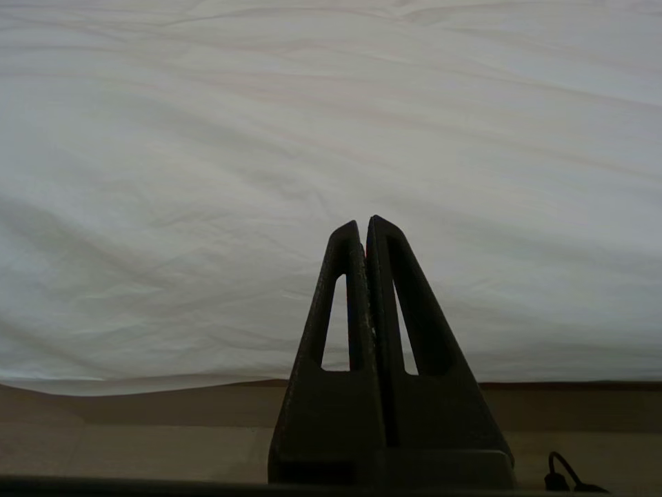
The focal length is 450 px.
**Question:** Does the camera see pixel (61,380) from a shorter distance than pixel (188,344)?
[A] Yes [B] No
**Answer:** [B]

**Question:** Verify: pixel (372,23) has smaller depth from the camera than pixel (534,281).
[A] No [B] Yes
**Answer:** [A]

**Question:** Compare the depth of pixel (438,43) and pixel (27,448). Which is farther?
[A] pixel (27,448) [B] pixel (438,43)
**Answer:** [A]

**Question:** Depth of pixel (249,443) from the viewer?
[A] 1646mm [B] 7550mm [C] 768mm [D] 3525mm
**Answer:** [C]

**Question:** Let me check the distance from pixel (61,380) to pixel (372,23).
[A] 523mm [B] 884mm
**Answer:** [A]

